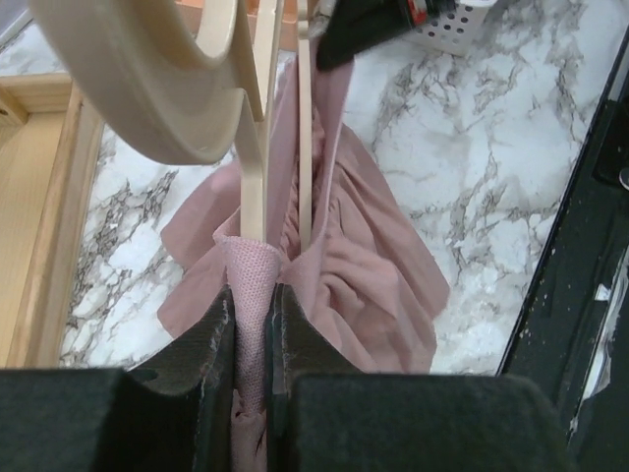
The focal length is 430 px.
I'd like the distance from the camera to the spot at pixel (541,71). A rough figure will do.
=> 52 centimeters
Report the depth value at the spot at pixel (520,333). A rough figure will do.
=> 40 centimeters
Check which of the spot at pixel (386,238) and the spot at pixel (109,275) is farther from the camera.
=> The spot at pixel (109,275)
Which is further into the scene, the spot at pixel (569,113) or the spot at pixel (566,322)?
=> The spot at pixel (569,113)
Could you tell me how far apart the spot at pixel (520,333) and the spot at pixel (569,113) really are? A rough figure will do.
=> 26 centimeters
